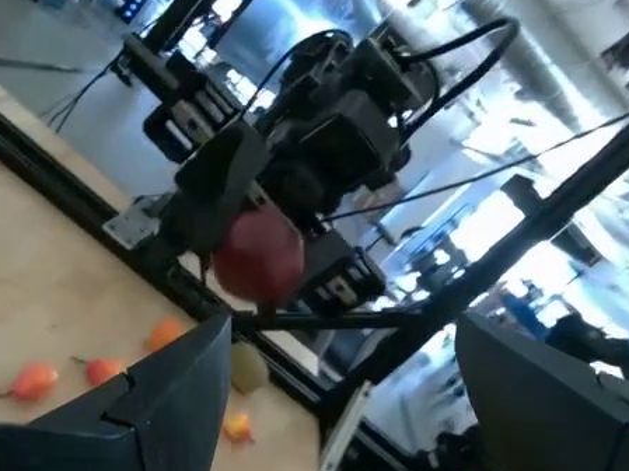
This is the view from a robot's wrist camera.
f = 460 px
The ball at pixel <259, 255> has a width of 1.8 inches.
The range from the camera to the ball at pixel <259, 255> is 8.5 inches.
